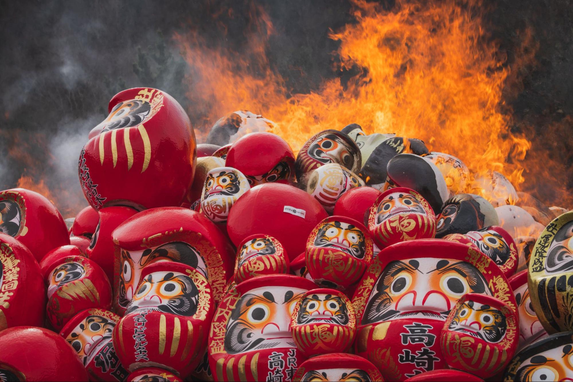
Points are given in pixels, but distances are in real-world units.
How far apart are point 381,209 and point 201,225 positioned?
94 centimetres

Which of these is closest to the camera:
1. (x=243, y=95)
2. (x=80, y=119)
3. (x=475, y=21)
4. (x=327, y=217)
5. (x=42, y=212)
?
(x=327, y=217)

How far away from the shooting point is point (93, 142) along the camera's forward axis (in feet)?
11.2

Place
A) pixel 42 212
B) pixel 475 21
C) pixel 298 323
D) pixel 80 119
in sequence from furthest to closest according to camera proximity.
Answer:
pixel 80 119 > pixel 475 21 > pixel 42 212 > pixel 298 323

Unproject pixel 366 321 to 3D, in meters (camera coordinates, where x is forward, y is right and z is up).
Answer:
(2.34, 0.33, -0.54)

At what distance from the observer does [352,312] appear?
219 centimetres

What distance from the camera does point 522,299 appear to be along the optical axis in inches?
97.1

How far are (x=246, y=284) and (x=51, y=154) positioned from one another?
40.5 feet

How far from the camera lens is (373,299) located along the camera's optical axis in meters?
2.39

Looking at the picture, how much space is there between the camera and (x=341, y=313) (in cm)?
215

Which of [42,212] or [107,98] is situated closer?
[42,212]

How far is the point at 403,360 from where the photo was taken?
2.14 metres

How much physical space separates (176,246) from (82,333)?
0.60m

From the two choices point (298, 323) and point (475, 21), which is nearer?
point (298, 323)

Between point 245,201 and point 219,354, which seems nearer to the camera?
point 219,354

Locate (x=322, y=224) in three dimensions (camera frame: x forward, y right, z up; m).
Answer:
(2.57, 0.16, -0.15)

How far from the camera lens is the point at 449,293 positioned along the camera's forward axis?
225 cm

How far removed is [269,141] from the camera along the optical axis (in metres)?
3.66

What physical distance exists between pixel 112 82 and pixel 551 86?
33.5 ft

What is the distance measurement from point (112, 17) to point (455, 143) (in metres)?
8.98

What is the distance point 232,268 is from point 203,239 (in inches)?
9.4

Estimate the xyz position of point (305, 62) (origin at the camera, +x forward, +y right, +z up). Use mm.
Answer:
(13523, 456, 3098)

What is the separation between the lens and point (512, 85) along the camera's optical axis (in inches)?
470
